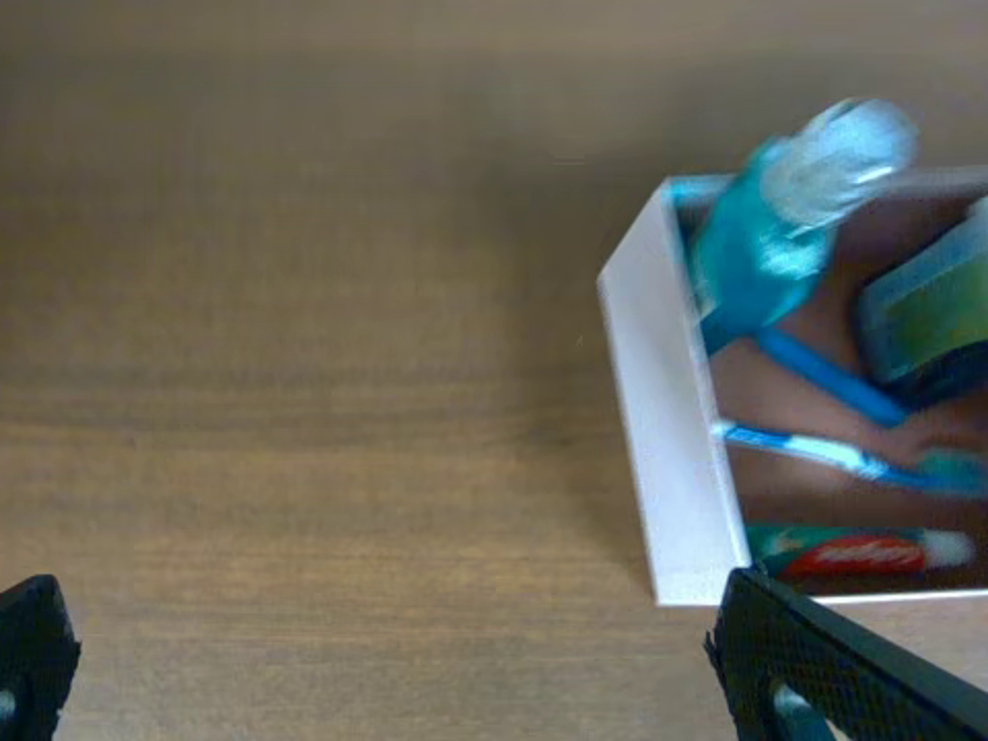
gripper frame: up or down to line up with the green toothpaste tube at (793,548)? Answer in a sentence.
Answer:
For pointing at the green toothpaste tube at (793,548), the required vertical shift in the gripper frame is down.
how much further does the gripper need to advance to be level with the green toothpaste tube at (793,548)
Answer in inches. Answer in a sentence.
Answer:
The approach depth from the fingertips to the green toothpaste tube at (793,548) is about 7.5 inches.
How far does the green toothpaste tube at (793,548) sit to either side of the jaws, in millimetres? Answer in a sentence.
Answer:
Laterally, the green toothpaste tube at (793,548) lies away from the gripper tips by 198 millimetres right.
